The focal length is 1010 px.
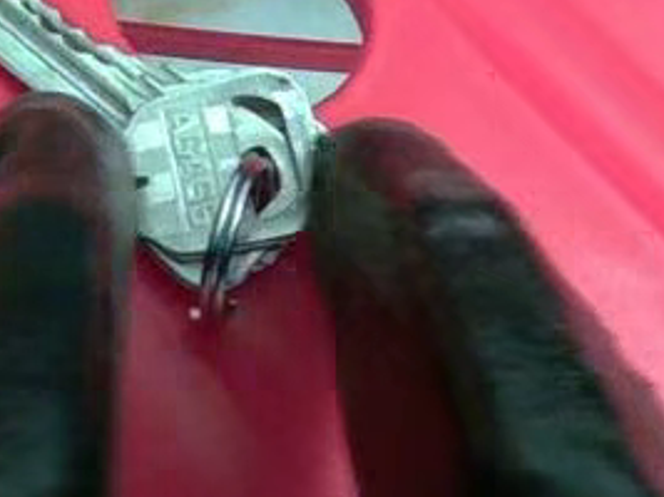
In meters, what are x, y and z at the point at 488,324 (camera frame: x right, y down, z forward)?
(0.009, 0.005, 0.066)

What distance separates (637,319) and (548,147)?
0.021 meters

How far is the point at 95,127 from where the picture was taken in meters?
0.096

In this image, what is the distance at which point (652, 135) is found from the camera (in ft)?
0.399

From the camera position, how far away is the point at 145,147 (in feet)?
0.341

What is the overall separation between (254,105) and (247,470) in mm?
39

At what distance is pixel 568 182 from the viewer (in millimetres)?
122

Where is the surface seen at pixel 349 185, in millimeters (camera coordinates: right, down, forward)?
(1, -6, 89)

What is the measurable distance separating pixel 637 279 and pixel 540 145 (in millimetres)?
18

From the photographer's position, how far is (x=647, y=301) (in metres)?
0.118

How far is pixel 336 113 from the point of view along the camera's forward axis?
11.9 cm

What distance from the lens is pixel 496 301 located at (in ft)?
0.220

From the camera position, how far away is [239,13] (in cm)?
12.9

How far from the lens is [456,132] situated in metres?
0.119

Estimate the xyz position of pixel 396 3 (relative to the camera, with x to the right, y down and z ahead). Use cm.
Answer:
(0.7, -3.0, 12.2)

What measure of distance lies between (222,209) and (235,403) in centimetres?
2.0
